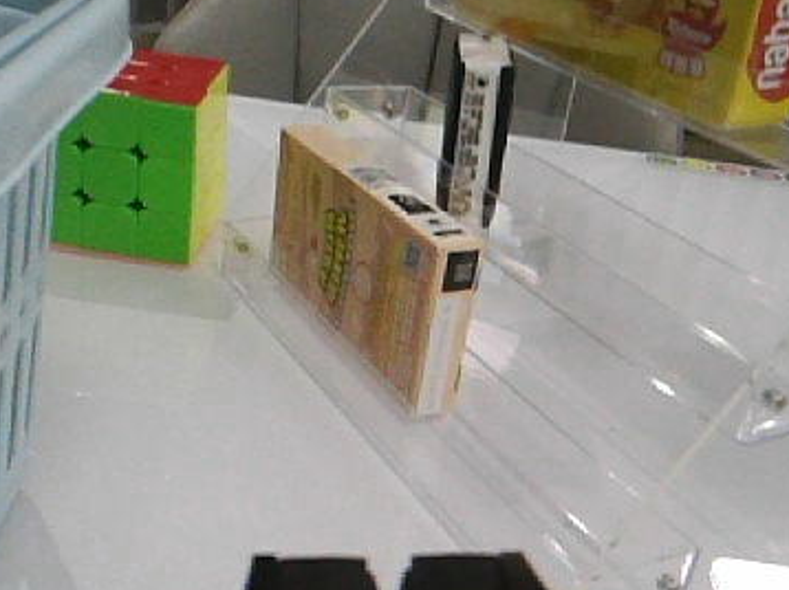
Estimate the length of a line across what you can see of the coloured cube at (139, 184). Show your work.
Actual size ≈ 11.7 cm
Opposite edges: (133, 257), (152, 51)
Apparent size = √((152 − 133)² + (257 − 51)²) = 207 px
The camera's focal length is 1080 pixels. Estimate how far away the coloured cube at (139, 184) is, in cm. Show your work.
Depth = focal length × actual size / apparent size = 1080 × 11.7 / 207 = 61.0 cm
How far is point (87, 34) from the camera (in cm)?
28.5
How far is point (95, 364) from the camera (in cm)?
49.8
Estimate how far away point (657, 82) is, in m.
0.449
